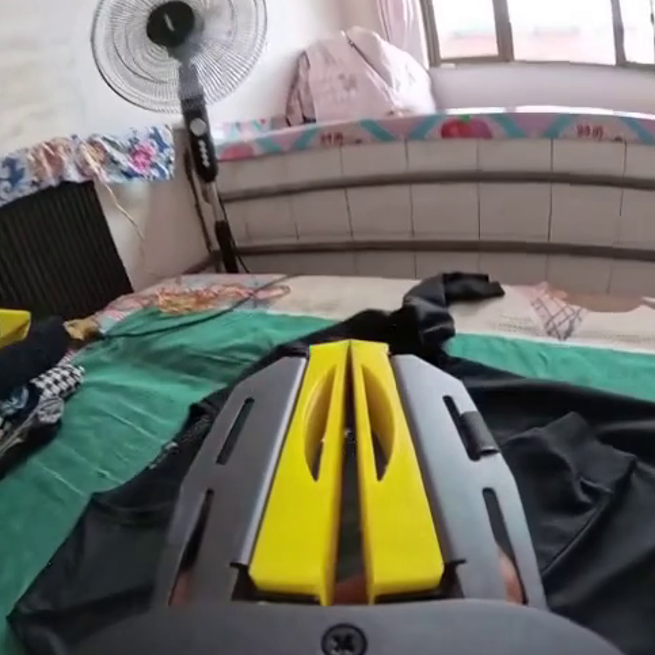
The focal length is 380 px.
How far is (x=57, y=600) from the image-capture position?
34.2cm

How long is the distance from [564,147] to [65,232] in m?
1.818

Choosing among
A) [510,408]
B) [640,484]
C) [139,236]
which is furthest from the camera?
[139,236]

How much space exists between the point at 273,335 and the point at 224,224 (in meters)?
0.859

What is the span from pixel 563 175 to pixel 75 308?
1861 millimetres

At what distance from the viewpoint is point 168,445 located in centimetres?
58.7

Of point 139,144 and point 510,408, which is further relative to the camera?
point 139,144

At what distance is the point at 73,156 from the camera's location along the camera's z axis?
3.803ft

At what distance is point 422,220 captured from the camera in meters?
1.496

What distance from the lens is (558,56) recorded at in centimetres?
239.2

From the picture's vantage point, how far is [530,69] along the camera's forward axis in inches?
97.09

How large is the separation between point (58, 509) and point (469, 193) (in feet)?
5.113

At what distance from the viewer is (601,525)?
31.5 cm

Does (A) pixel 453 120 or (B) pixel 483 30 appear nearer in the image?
(A) pixel 453 120

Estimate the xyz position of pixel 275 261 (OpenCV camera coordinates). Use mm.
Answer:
(-258, -333, 1870)

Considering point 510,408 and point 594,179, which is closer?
point 510,408

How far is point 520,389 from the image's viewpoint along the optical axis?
0.528m

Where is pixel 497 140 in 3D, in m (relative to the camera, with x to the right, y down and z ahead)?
(0.608, -0.698, 1.220)

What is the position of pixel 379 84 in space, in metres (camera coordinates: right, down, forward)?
(0.308, -1.564, 2.161)

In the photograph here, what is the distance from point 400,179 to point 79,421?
1.363 metres

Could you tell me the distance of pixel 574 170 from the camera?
1.147m

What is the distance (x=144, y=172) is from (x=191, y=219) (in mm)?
361

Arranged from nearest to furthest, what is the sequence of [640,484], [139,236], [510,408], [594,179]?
[640,484] → [510,408] → [594,179] → [139,236]
